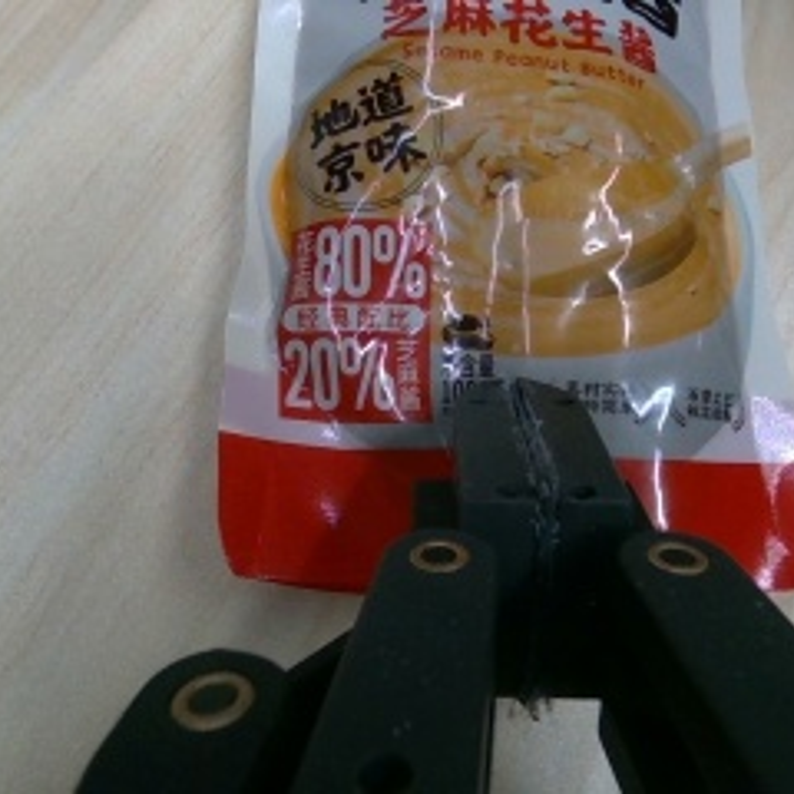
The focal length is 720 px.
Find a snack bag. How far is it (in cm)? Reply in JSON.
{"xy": [504, 223], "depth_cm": 10.8}
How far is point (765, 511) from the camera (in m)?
0.106
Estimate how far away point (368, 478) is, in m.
0.096
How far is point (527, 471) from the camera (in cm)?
7.8
